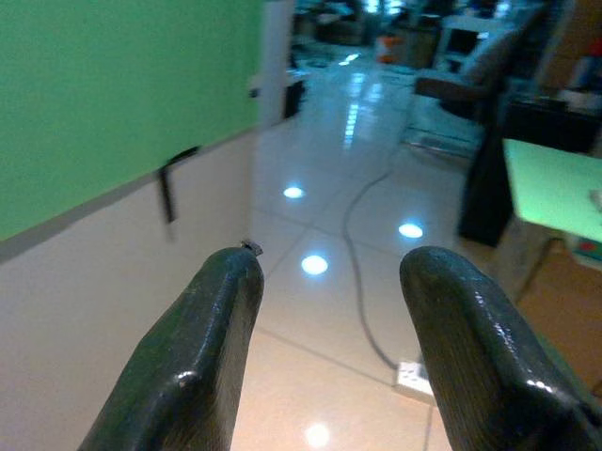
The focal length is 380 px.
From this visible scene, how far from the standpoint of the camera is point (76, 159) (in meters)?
0.412

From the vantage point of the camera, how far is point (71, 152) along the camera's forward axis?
404 millimetres

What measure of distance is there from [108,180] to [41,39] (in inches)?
6.51

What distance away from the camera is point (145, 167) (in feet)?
1.677

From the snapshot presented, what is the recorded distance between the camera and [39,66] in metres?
0.346

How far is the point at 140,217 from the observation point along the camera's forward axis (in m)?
0.536

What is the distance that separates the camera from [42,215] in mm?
400

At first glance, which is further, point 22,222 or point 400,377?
point 400,377

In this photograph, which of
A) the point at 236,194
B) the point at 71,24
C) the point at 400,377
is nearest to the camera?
the point at 71,24

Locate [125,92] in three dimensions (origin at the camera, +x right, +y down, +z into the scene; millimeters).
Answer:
(-206, -154, 440)

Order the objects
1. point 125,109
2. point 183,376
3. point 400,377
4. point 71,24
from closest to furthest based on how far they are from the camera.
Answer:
point 183,376, point 71,24, point 125,109, point 400,377

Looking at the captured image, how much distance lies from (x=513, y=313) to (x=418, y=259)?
0.096 ft

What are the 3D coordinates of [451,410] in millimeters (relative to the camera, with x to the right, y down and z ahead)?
(28, 35, 73)

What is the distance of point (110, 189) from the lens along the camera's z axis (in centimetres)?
46.9

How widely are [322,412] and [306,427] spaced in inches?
2.07

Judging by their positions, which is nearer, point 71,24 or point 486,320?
point 486,320

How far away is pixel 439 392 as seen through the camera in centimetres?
7.9

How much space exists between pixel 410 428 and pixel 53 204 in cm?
84.2

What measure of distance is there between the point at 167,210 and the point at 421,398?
747 millimetres

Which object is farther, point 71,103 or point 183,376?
point 71,103

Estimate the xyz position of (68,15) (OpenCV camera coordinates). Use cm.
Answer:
(-21.9, -19.5, 35.4)

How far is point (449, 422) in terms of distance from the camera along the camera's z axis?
7.6 cm
